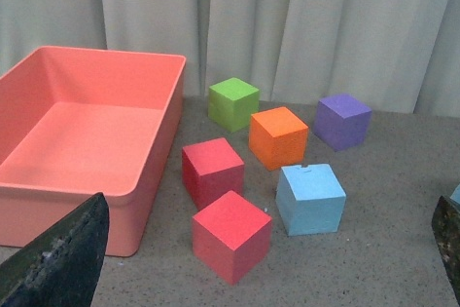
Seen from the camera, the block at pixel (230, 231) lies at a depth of 38.5 centimeters.
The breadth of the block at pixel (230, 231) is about 8.3 centimeters.
